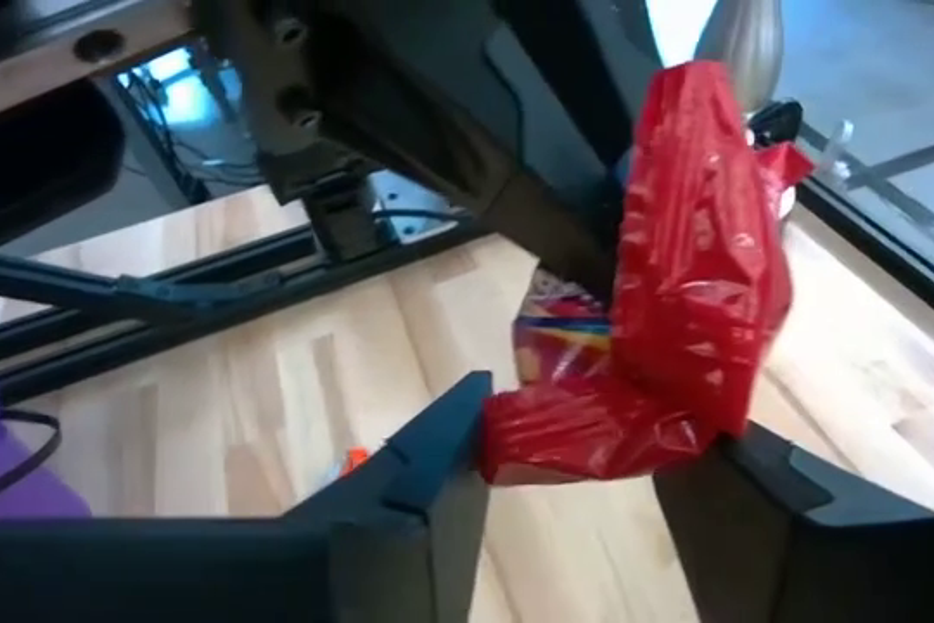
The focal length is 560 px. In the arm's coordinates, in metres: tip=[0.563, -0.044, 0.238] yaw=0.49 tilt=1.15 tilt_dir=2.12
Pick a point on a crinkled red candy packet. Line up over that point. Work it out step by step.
Crinkled red candy packet: at (639, 378)
Spot straight below the gripper: (584, 403)
Offset right in the image ≈ 0.008 m
Offset up in the image ≈ -0.015 m, ignoring height (the point only appears above the landing spot because of the viewpoint)
Image right, in the arm's axes = (cos(yaw), sin(yaw)) = (cos(0.49), sin(0.49)) = (0.882, 0.471)
Image up, in the arm's axes = (-sin(yaw), cos(yaw)) = (-0.471, 0.882)
Move = offset right × image right + offset up × image up = 0.008 × (0.882, 0.471) + (-0.015) × (-0.471, 0.882) = (0.014, -0.009) m
Target = tip + move = (0.563, -0.044) + (0.014, -0.009) = (0.577, -0.053) m
Distance to move = √(0.014² + (-0.009)²) = 0.017 m
Lined up to begin with (within 0.02 m)? 0.017 < 0.02, so yes
